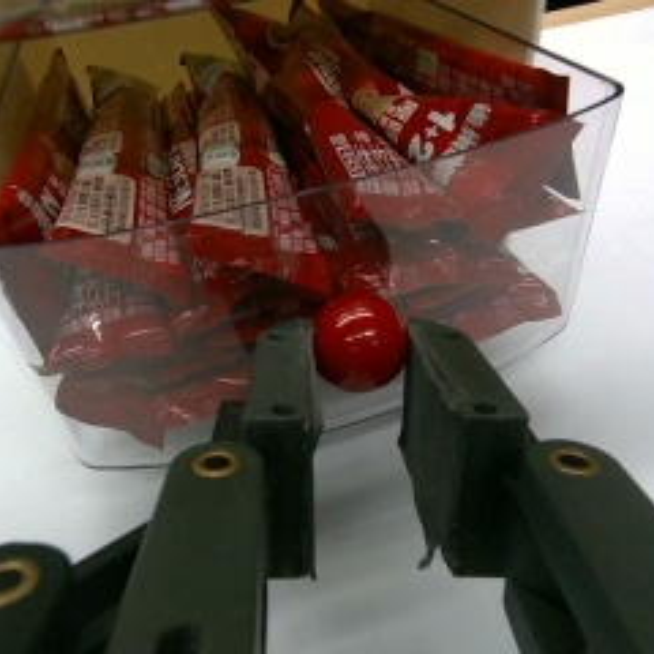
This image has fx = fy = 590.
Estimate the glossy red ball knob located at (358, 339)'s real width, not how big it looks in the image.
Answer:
1.5 cm
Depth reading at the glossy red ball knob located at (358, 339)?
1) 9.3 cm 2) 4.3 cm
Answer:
1
